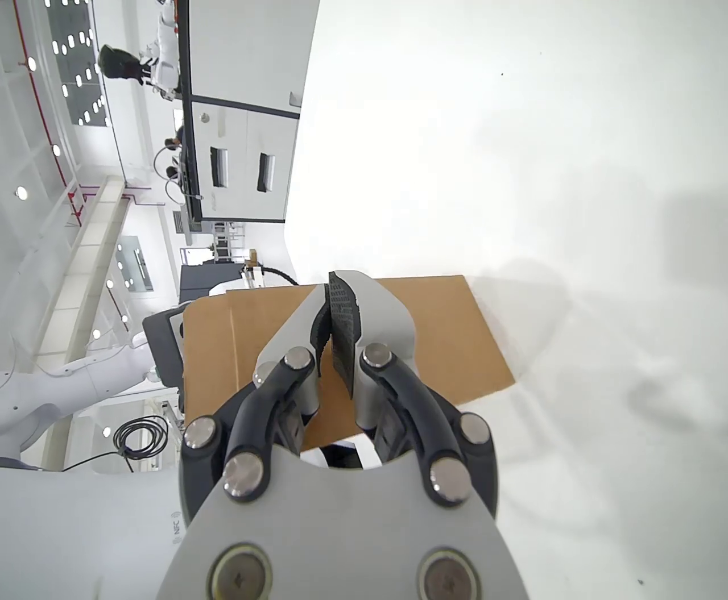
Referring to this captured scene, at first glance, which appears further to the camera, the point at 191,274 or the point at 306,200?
the point at 191,274

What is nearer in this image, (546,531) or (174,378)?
(546,531)

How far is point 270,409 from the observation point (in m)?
0.066

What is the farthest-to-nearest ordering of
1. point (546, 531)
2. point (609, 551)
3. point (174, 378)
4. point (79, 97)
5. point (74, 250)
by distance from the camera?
point (74, 250) → point (79, 97) → point (174, 378) → point (546, 531) → point (609, 551)

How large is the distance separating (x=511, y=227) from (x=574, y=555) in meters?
0.193

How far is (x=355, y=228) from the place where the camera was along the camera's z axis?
34.6 centimetres

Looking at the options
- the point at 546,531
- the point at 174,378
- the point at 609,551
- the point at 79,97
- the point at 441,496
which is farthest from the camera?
the point at 79,97

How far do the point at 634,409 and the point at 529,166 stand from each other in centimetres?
13.4

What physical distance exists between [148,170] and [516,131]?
8.316m

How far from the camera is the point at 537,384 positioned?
15.5 cm

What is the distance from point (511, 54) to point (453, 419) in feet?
0.672

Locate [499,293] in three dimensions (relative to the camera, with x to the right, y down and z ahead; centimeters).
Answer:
(9.0, 0.6, 17.5)

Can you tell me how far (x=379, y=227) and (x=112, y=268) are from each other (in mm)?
7899

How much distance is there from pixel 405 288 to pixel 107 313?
8.027 metres

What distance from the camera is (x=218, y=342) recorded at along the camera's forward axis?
12.8cm

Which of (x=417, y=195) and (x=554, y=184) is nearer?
(x=554, y=184)

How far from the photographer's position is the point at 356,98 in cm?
32.5

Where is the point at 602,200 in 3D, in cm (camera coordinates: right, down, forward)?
(11.4, -3.9, 12.2)

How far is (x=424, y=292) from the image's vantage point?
6.51 inches

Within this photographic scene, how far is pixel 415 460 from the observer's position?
0.199 ft

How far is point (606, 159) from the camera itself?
0.120 m

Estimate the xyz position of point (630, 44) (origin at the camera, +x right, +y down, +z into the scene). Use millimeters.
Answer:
(119, -105, 104)

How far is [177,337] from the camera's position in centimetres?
22.3
